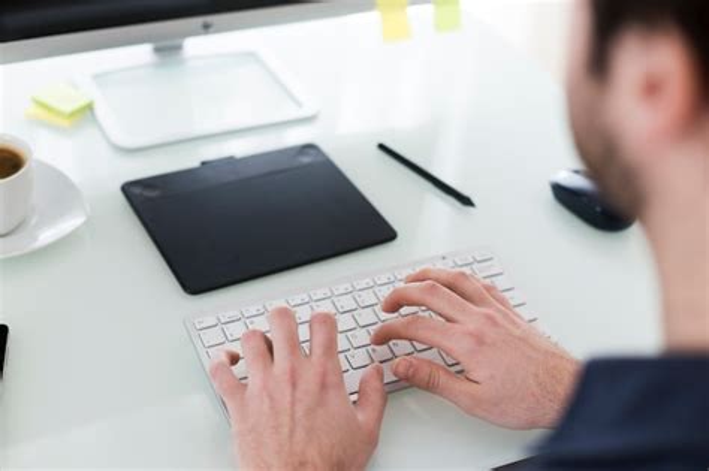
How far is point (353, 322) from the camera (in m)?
0.873
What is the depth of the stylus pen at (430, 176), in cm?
108.2
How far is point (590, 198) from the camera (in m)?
1.043
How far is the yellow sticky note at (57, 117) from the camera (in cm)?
111.3
